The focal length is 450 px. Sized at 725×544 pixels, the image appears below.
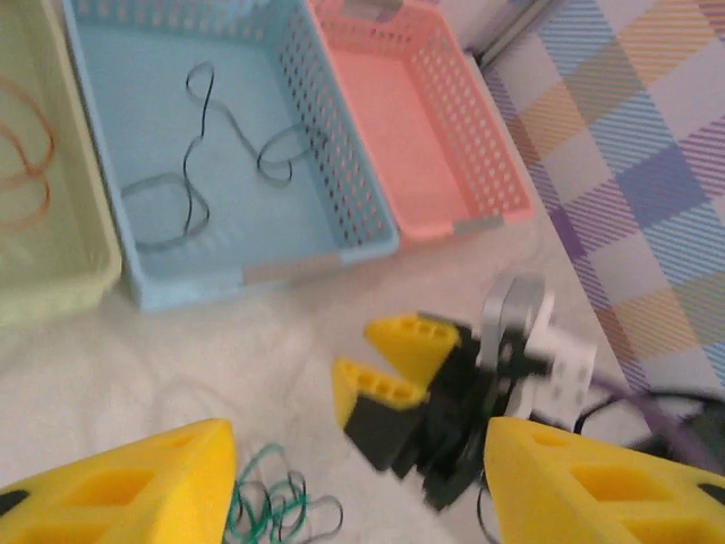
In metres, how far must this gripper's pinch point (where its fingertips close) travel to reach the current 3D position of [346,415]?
0.168

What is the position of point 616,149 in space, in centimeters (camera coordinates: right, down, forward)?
(38.3, -18.3, 64.7)

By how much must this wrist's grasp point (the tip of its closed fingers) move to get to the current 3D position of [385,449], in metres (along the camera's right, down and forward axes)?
(0.015, 0.061, 0.151)

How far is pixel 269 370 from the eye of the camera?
36.6 centimetres

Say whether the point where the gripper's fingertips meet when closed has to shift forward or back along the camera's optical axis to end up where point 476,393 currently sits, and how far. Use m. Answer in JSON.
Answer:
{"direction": "forward", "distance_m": 0.147}

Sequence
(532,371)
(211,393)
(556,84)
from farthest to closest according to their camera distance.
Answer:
1. (556,84)
2. (211,393)
3. (532,371)

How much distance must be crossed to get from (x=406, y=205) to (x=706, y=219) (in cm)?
40.4

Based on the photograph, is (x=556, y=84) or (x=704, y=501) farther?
(x=556, y=84)

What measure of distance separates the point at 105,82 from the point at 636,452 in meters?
0.449

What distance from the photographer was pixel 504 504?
3.34 inches

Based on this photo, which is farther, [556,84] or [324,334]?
[556,84]

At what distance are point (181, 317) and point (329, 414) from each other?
14.5 centimetres

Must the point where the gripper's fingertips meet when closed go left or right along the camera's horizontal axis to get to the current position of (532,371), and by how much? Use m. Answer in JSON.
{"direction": "right", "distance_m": 0.082}

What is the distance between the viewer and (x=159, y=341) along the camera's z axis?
0.332 metres

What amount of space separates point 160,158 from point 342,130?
0.534 feet

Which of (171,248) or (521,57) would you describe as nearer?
(171,248)

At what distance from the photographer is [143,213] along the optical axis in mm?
357

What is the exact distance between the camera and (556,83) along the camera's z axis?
0.699 meters

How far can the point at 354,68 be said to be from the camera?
55.2 cm

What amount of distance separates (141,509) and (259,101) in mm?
457

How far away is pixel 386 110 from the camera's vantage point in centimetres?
55.6

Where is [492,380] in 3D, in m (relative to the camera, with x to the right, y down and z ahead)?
(0.073, 0.057, 0.237)

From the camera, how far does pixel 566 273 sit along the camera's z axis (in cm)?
63.4

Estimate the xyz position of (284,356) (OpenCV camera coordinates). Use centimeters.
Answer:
(-6.0, 7.0, 37.7)

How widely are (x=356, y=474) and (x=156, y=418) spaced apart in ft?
0.546

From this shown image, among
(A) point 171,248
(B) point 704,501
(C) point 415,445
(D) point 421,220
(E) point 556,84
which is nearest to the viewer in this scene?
(B) point 704,501

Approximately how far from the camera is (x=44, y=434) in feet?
0.914
